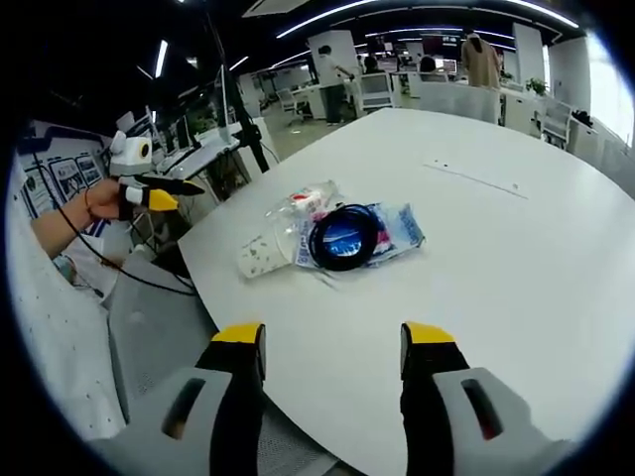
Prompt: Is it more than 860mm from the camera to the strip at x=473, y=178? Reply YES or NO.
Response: NO

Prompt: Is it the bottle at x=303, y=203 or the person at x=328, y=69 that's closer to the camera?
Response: The bottle is nearer.

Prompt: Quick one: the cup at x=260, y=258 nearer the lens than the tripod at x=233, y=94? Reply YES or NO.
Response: YES

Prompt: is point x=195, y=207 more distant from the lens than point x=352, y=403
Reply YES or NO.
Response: YES

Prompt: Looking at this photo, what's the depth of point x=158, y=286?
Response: About 276mm from the camera.

